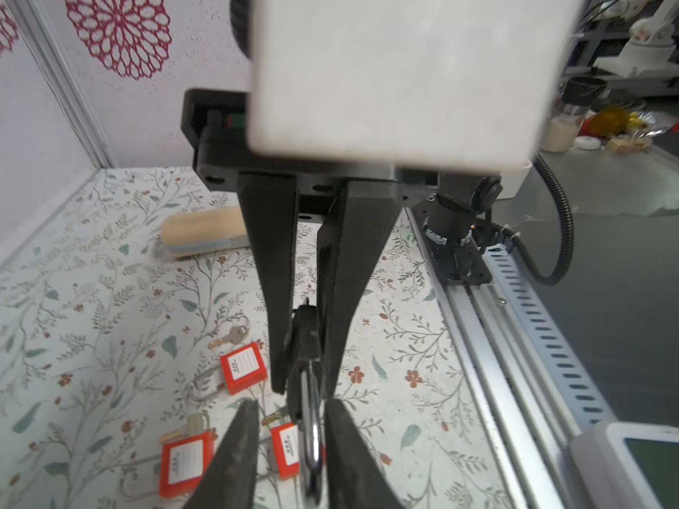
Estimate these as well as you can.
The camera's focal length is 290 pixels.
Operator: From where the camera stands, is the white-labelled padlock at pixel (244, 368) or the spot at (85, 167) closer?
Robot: white-labelled padlock at pixel (244, 368)
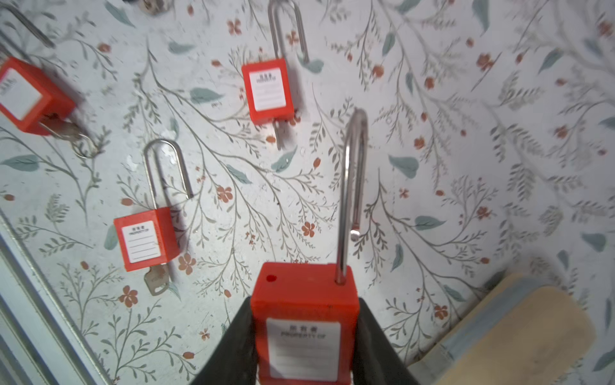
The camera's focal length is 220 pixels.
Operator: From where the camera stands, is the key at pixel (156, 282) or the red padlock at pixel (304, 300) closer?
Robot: red padlock
